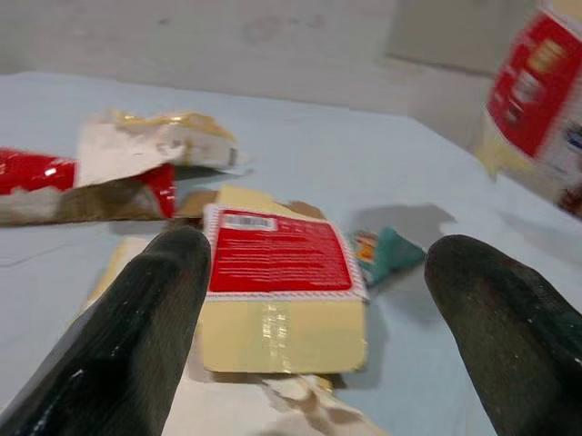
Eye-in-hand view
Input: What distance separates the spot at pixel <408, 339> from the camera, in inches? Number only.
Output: 7.9
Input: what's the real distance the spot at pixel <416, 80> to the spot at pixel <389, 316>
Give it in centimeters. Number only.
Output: 74.3
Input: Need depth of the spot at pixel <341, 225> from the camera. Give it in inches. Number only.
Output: 11.8
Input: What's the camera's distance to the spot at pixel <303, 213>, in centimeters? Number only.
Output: 27.6
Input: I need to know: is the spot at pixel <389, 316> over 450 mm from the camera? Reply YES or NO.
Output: NO
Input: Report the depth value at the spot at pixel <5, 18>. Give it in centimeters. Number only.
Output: 80.2
